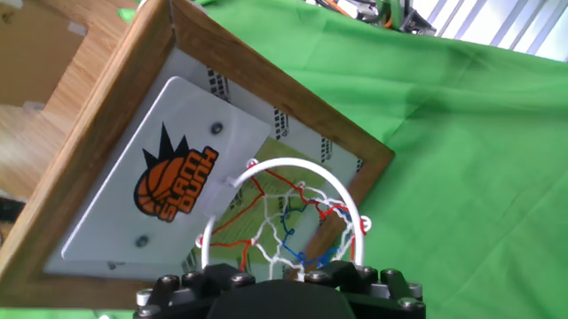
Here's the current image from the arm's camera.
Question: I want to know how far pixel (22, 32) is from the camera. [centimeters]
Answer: 101.2 centimeters.

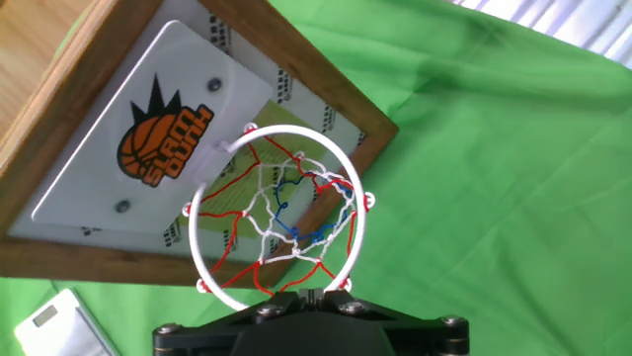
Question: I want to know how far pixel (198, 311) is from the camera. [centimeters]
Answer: 57.9 centimeters.

